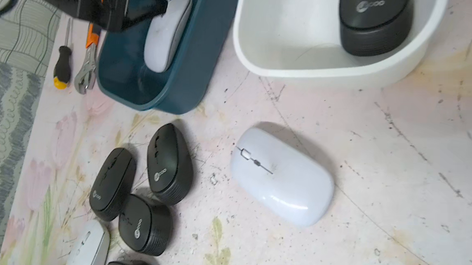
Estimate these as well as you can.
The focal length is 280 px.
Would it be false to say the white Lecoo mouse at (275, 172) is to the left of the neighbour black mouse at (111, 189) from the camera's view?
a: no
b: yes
b

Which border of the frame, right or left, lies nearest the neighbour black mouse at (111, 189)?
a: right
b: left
b

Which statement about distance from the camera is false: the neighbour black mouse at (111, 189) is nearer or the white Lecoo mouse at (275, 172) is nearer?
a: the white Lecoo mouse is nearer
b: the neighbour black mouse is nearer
b

